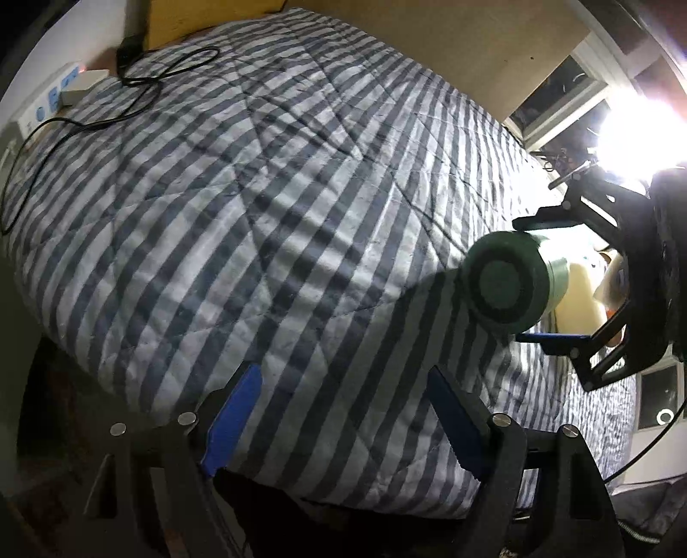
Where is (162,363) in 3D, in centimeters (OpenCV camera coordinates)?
(-9.3, 3.6, 10.8)

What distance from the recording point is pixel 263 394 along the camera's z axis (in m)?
0.123

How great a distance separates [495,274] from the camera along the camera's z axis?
0.171 meters

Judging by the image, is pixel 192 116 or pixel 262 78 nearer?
pixel 192 116

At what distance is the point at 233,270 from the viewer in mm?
135

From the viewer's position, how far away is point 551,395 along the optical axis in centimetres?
22.0

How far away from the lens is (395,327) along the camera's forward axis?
16.5 cm

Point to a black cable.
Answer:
(138, 81)

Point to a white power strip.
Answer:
(47, 103)

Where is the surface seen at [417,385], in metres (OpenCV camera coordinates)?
(0.047, 0.060, 0.159)

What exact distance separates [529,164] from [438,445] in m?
0.571

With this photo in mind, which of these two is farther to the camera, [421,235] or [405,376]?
[421,235]

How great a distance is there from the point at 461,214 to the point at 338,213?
0.456ft

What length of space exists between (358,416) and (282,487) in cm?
6.0

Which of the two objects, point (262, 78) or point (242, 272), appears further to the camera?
point (262, 78)

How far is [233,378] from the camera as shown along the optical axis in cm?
9.7

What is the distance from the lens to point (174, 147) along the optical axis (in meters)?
0.136

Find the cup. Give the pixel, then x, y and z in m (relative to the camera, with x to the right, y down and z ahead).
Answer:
(506,283), at (0.116, -0.007, 0.165)

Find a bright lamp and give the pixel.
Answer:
[635,132]

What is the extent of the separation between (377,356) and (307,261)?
0.229 feet

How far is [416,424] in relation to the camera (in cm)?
15.2
